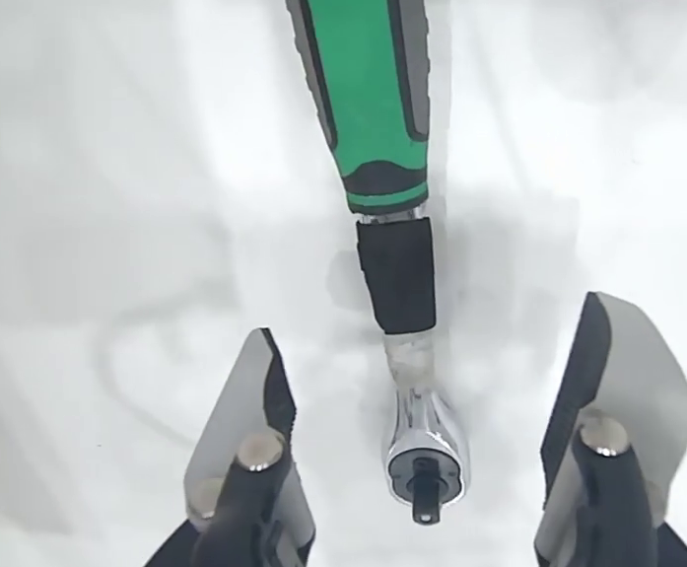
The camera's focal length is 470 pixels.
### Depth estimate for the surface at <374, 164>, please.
About 119 mm.

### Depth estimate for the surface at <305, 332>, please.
About 173 mm.

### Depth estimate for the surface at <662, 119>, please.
About 114 mm.

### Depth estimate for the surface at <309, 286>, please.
About 164 mm.

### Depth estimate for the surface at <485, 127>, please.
About 127 mm.

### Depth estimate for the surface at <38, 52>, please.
About 145 mm.

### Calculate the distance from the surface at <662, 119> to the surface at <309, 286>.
About 118 mm.

